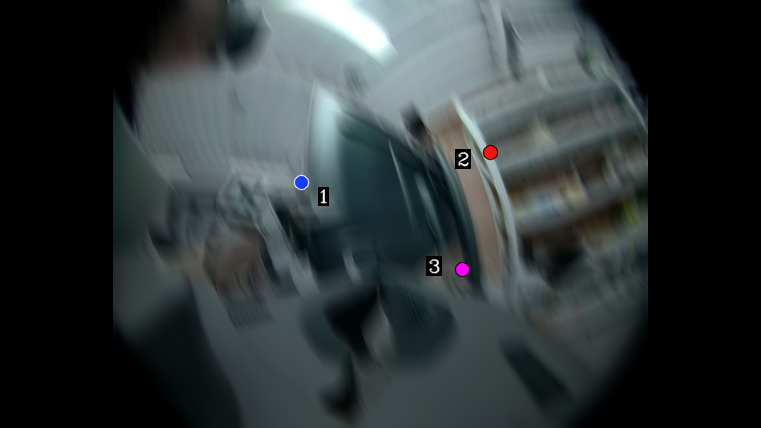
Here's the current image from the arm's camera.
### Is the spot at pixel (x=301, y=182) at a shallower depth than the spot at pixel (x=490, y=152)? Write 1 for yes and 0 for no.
0

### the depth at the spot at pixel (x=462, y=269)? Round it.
Approximately 124 cm.

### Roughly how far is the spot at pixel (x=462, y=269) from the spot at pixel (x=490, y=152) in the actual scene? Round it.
Approximately 136 cm.

